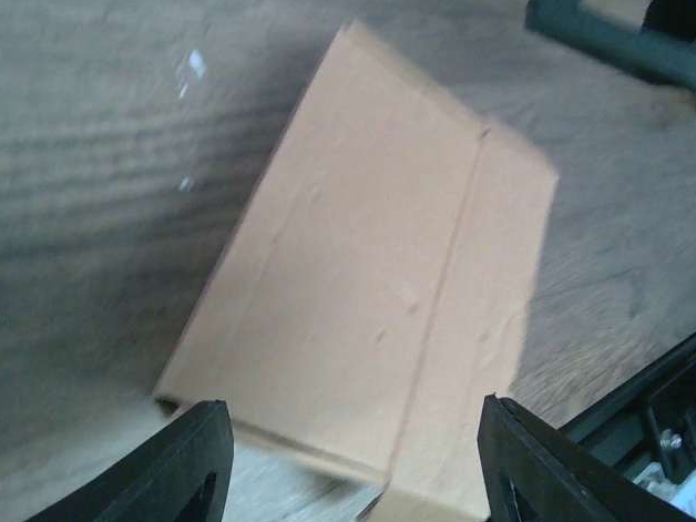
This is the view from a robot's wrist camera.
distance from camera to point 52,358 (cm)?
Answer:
16.7
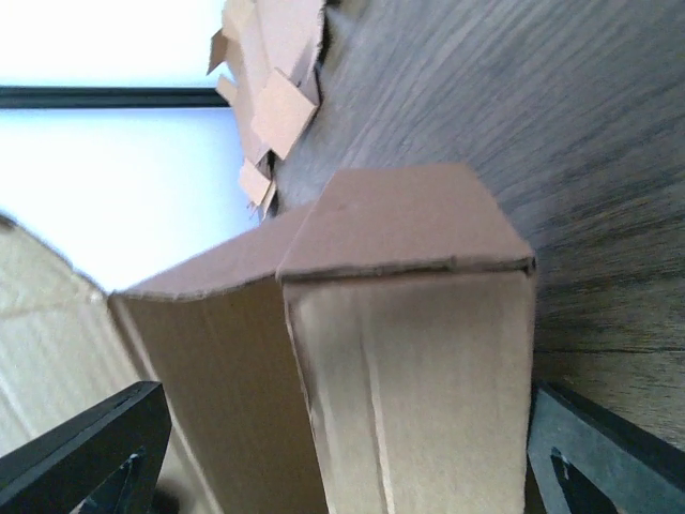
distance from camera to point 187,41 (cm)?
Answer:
69.1
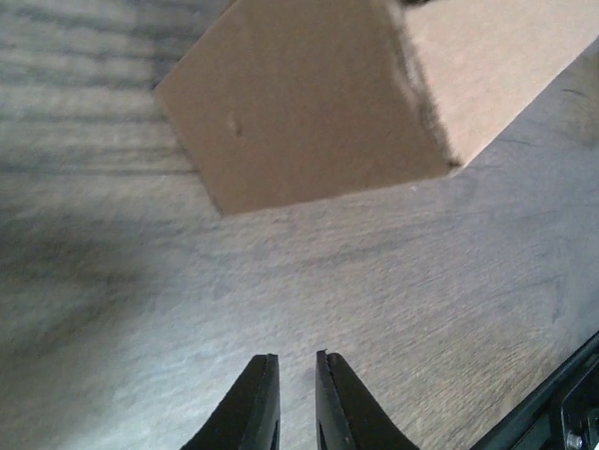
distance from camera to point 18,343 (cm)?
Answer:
10.4
